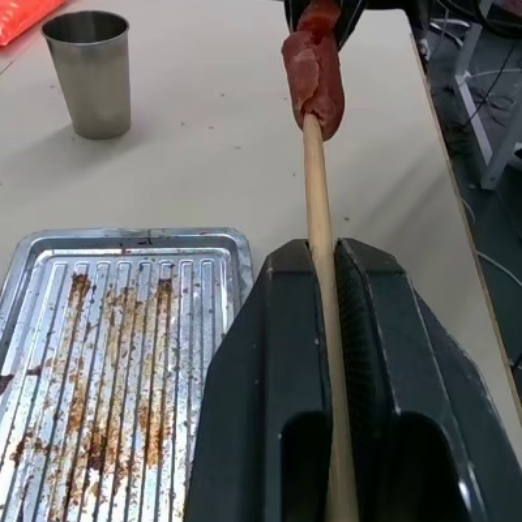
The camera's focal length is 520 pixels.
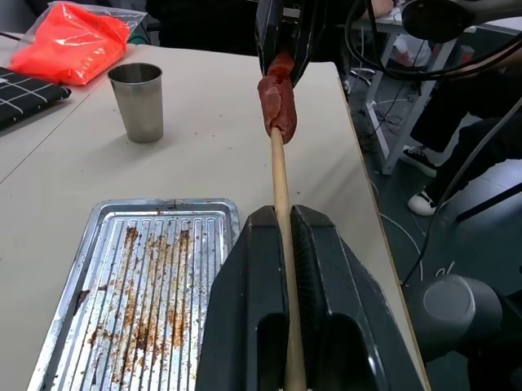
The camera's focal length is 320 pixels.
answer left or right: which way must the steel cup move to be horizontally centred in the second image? right
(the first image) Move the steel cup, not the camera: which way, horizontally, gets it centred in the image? right
